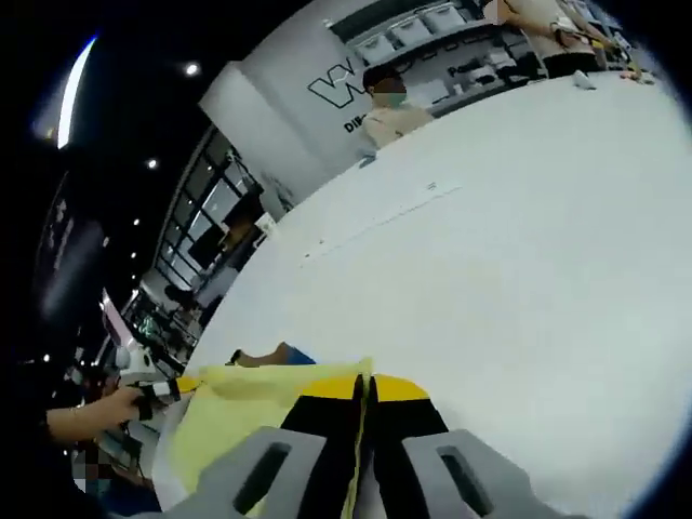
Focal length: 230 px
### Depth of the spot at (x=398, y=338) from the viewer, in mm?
157

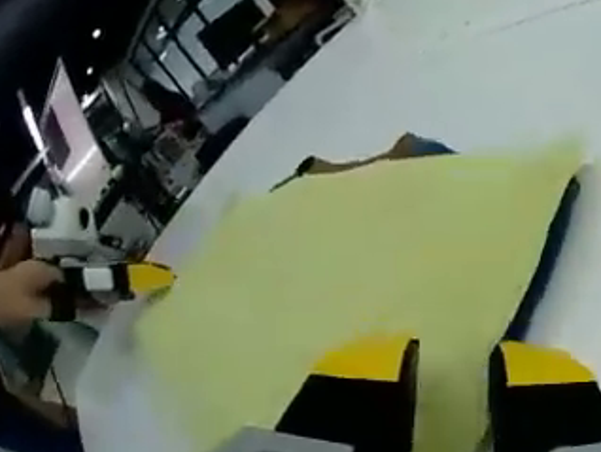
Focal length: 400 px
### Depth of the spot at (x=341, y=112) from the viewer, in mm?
407

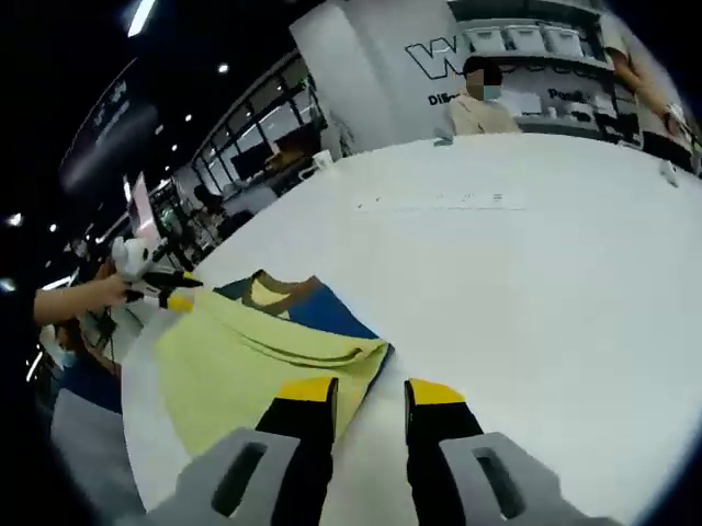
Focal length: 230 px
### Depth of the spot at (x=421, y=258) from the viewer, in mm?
240

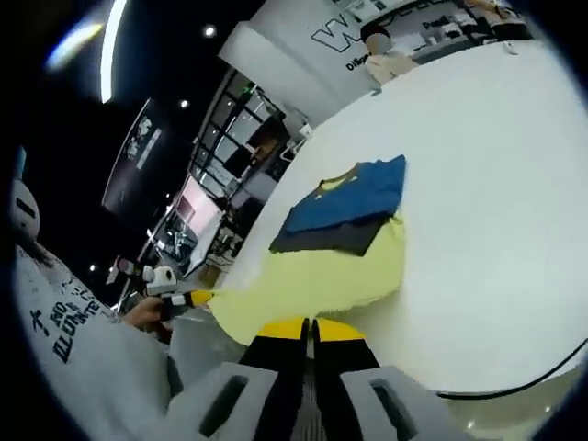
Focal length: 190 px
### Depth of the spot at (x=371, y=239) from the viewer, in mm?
272

